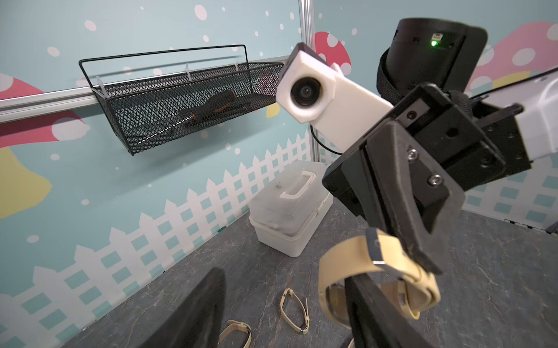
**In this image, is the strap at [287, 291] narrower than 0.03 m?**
no

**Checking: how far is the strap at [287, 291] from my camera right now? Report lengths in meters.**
approx. 0.418 m

